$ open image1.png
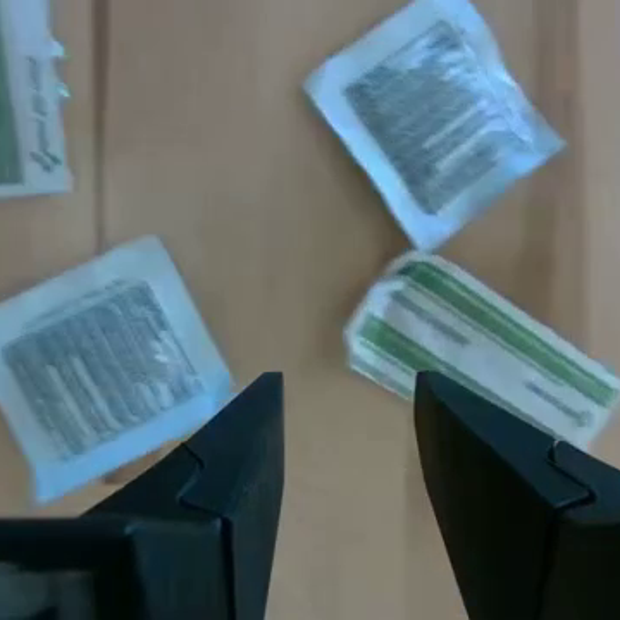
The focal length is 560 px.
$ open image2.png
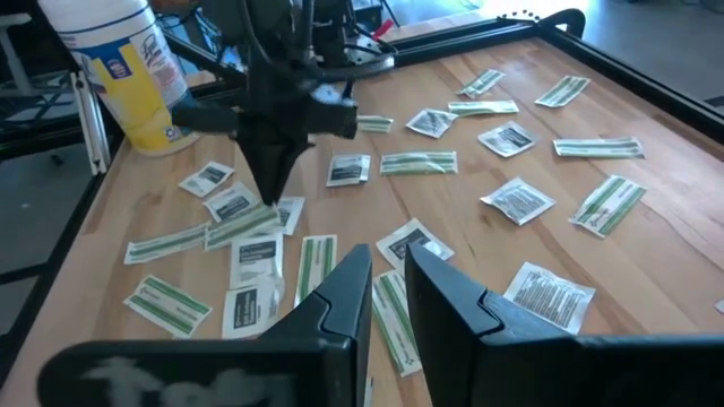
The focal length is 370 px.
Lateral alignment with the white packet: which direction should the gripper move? Right.
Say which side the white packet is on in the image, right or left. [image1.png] Right.
